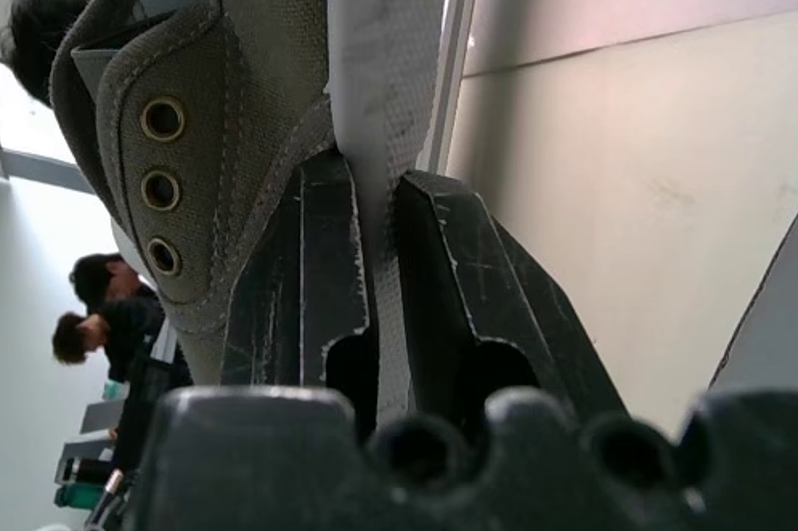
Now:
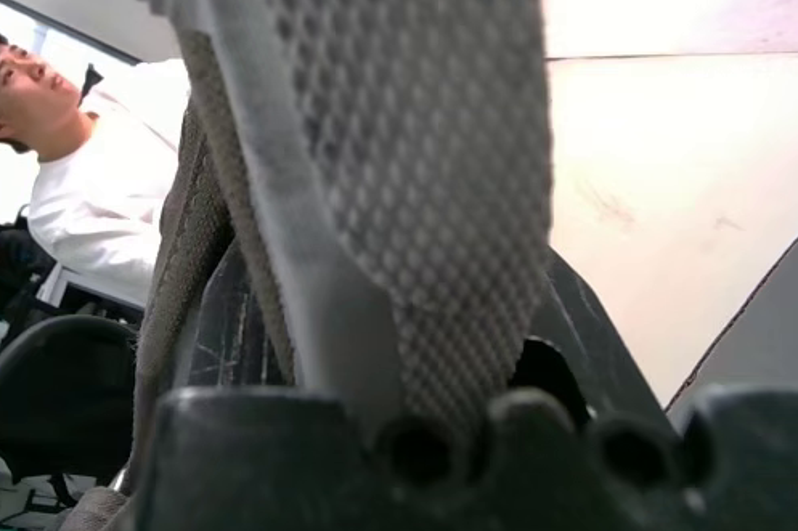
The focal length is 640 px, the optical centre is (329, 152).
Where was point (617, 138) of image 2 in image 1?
[666, 120]
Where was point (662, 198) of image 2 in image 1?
[720, 174]
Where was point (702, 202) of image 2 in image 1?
[761, 173]
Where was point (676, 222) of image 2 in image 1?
[738, 197]
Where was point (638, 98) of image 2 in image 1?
[680, 76]
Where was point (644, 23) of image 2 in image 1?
out of view
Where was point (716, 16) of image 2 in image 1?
out of view
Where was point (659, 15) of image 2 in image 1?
out of view
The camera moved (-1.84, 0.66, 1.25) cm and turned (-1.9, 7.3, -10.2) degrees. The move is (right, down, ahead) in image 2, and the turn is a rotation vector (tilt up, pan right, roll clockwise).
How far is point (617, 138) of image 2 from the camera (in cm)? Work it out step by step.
Same point in image 1: (666, 120)
Lens distortion: small
With the camera's turn undone = (666, 120) rotated by (1.9, -7.3, 10.2) degrees = (571, 151)
Disparity in x = 571 - 617 = -46 px
Pixels from centre = 571 - 329 = 242 px
Depth = (focal length · move right - pixels from centre · move ahead) / disparity = (640 · (-1.84) - 242 · 1.25) / (-46) = (-1177.6 - 302.5) / (-46) = -1480.1 / (-46) = 32.2 cm
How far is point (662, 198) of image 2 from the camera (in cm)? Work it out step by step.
Same point in image 1: (720, 174)
Lens distortion: small
With the camera's turn undone = (720, 174) rotated by (1.9, -7.3, 10.2) degrees = (608, 209)
Disparity in x = 608 - 662 = -54 px
Pixels from centre = 608 - 329 = 279 px
Depth = (focal length · move right - pixels from centre · move ahead) / disparity = (640 · (-1.84) - 279 · 1.25) / (-54) = (-1177.6 - 348.75) / (-54) = -1526.35 / (-54) = 28.3 cm
